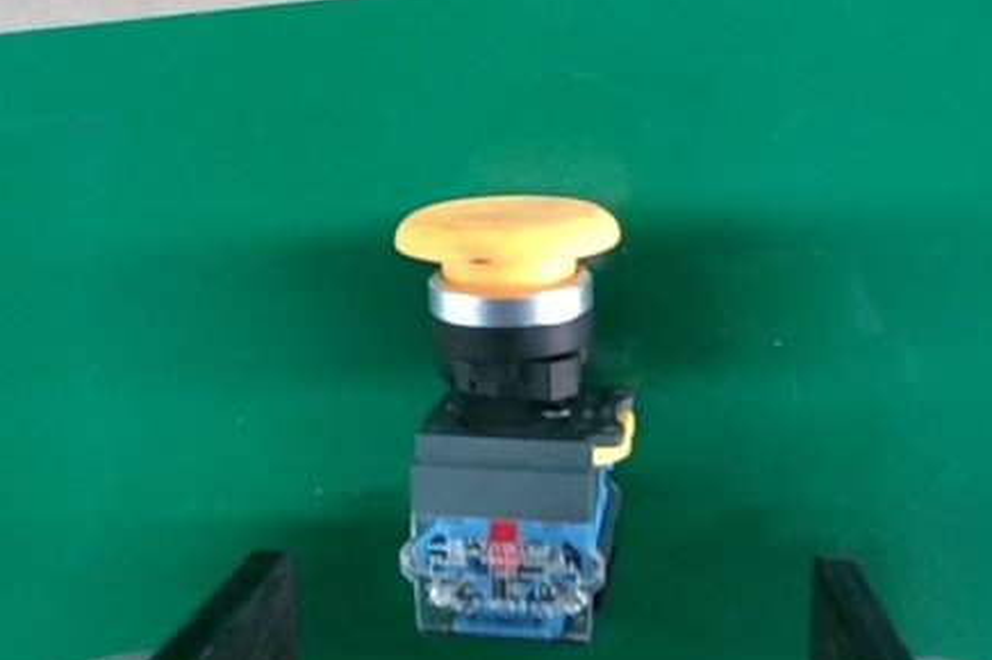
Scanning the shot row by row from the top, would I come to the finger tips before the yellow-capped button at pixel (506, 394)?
No.
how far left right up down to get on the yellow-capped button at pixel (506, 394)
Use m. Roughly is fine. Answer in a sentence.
Shift it 0.01 m left and 0.04 m up.
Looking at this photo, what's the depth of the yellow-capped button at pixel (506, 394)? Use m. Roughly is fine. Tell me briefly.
Approximately 0.15 m.
